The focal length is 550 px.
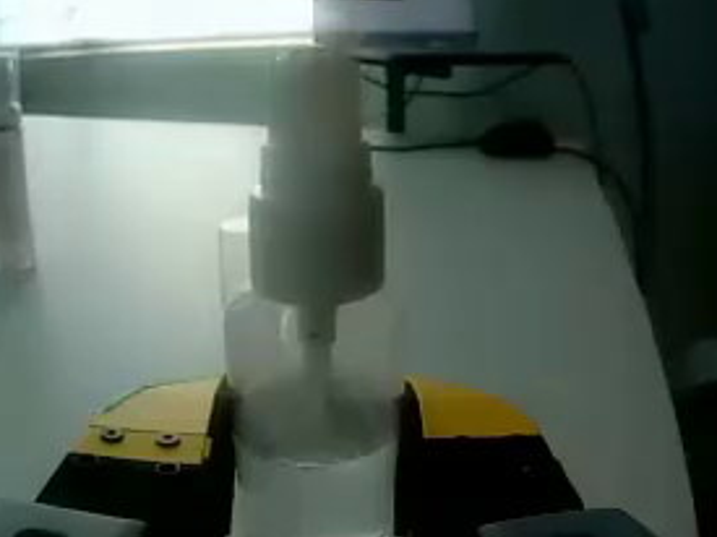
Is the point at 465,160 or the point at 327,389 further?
the point at 465,160

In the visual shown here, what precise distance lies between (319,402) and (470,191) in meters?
0.42

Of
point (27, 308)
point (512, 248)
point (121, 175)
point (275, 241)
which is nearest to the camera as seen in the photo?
point (275, 241)

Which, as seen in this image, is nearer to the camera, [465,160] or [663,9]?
[465,160]

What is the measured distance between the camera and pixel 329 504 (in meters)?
0.10

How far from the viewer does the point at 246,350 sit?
3.73 inches

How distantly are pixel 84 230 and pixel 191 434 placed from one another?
305 mm

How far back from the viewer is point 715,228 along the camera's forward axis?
1.02 m

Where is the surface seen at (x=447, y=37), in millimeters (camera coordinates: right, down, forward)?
(187, -453, 1029)

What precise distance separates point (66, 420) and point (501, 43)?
107.9cm

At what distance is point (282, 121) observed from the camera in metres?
0.08

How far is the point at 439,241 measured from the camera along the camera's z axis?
36.5 cm

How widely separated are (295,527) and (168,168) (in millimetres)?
515

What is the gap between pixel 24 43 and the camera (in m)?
1.64

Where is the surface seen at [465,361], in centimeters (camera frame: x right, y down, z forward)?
(4.4, 3.9, 22.4)

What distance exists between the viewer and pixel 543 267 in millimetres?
318

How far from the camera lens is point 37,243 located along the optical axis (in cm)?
31.5

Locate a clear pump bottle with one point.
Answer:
(311,321)
